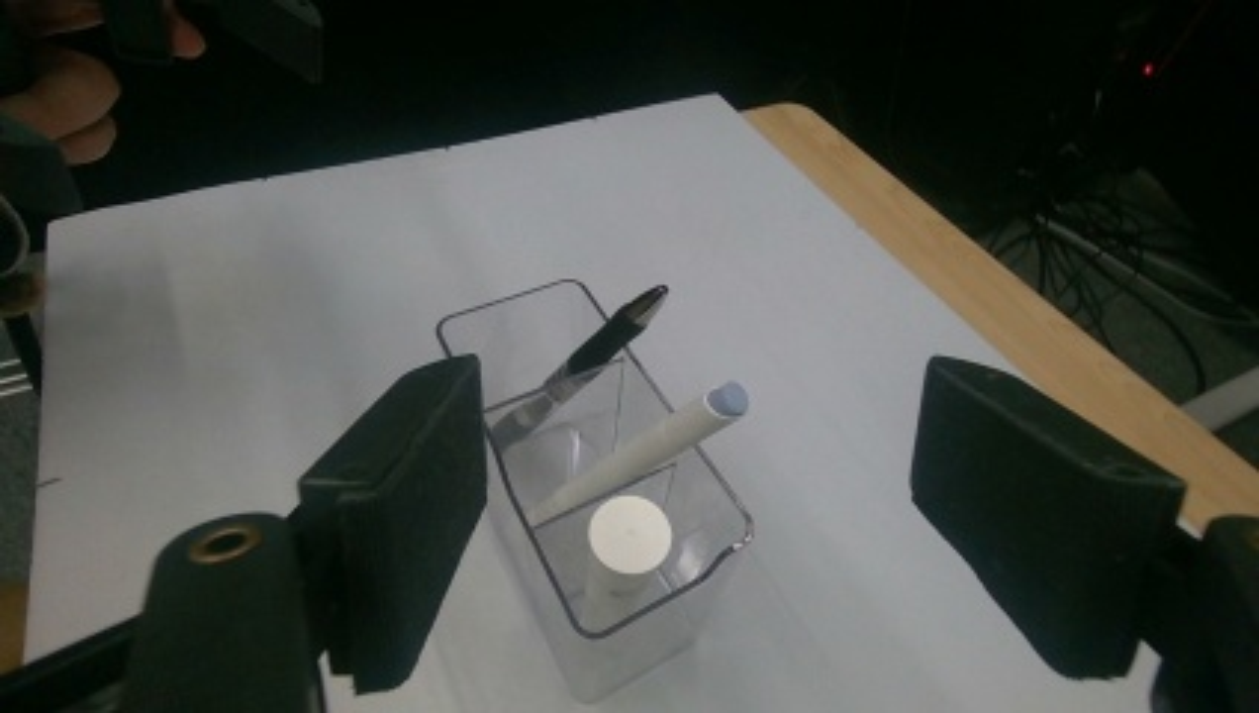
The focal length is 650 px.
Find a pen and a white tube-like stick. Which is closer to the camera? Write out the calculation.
Pen: pixel (622, 328), depth ~ 23.1 cm
White tube-like stick: pixel (630, 530), depth ~ 20.9 cm
Compare the depths: 20.9 < 23.1
Answer: white tube-like stick
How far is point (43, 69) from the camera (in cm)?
23.5
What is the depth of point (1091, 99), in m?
1.563
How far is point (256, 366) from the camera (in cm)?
34.7
